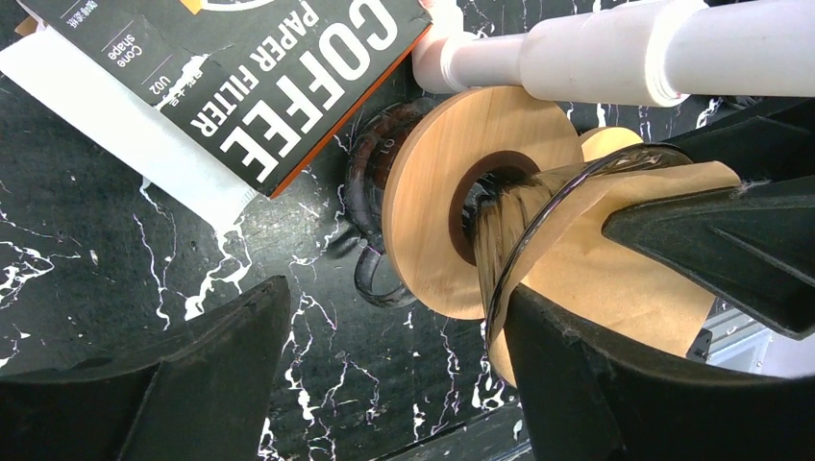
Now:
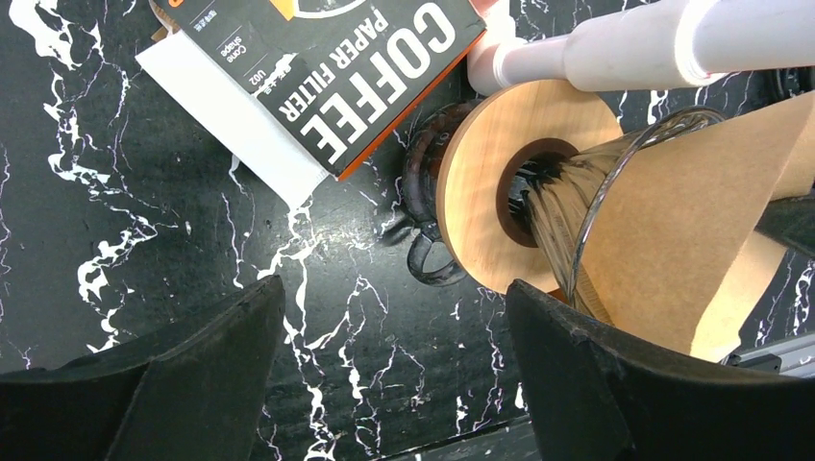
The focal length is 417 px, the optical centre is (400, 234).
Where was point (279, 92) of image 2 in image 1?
[189, 103]
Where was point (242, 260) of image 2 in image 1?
[165, 288]
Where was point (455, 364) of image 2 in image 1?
[410, 373]
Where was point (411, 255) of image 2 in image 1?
[358, 273]
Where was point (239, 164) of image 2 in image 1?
[151, 183]
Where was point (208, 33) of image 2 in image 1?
[88, 29]
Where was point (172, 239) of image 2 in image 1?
[74, 271]
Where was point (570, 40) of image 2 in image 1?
[526, 44]
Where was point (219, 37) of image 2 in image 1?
[104, 36]
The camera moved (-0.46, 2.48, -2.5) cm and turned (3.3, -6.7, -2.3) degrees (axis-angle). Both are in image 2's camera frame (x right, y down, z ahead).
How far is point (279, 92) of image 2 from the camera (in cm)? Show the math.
Same point in image 1: (189, 103)
Lens distortion: small
With the camera's turn undone = (189, 103) rotated by (-3.3, 6.7, 2.3) degrees = (254, 128)
Shift in y = 128 - 92 = 36 px
Pixels from centre = 128 - 234 = -106 px
Depth = (focal length * move down - pixels from centre * move ahead) / shift = (417 * 2.48 - (-106) * (-2.5)) / 36 = (1034.16 - 265) / 36 = 769.16 / 36 = 21.4 cm
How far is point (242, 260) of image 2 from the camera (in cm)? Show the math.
Same point in image 1: (165, 288)
Lens distortion: small
With the camera's turn undone = (165, 288) rotated by (-3.3, 6.7, 2.3) degrees = (222, 301)
Shift in y = 301 - 260 = 41 px
Pixels from centre = 301 - 234 = 67 px
Depth = (focal length * move down - pixels from centre * move ahead) / shift = (417 * 2.48 - 67 * (-2.5)) / 41 = (1034.16 - (-167.5)) / 41 = 1201.66 / 41 = 29.3 cm
